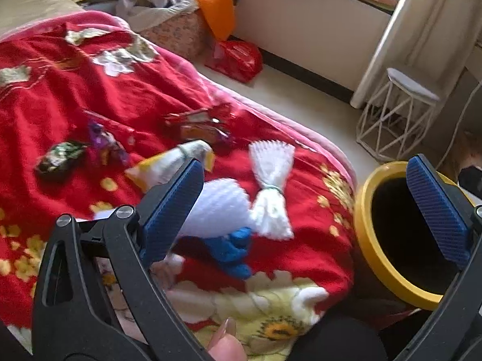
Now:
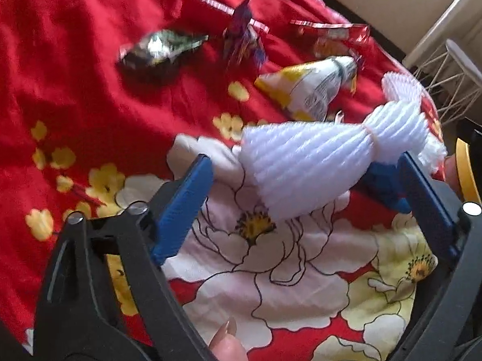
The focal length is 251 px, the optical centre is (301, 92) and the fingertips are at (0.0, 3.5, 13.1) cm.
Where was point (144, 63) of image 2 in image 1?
[46, 170]
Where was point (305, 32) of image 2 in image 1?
[171, 122]
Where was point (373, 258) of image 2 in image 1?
[212, 315]
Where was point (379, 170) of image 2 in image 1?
[211, 242]
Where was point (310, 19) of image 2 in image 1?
[180, 107]
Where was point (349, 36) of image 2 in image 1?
[209, 117]
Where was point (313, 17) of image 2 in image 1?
[182, 105]
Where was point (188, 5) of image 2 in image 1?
[78, 118]
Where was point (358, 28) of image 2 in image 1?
[217, 106]
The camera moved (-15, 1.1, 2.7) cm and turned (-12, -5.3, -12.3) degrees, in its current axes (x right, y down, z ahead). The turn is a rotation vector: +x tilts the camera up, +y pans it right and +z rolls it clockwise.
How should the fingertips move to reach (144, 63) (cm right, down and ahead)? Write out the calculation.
In image 1: (46, 170)
Lens distortion: too large to triangulate
Depth ≈ 15.4 cm
Right of the camera ≈ -11.4 cm
Down from the camera ≈ -2.1 cm
Offset = (right, down, depth) − fingertips = (-11.4, -2.1, 15.4) − (0.0, 3.5, 13.1) = (-11.4, -5.6, 2.3) cm
If I closed now, would that point be between the fingertips? no
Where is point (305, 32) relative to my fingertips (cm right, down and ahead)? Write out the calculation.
In image 1: (171, 122)
Lens distortion: too large to triangulate
Depth ≈ 29.2 cm
Right of the camera ≈ 0.4 cm
Down from the camera ≈ -7.2 cm
Offset = (right, down, depth) − fingertips = (0.4, -7.2, 29.2) − (0.0, 3.5, 13.1) = (0.4, -10.7, 16.1) cm
If I closed now, would that point be between the fingertips? no
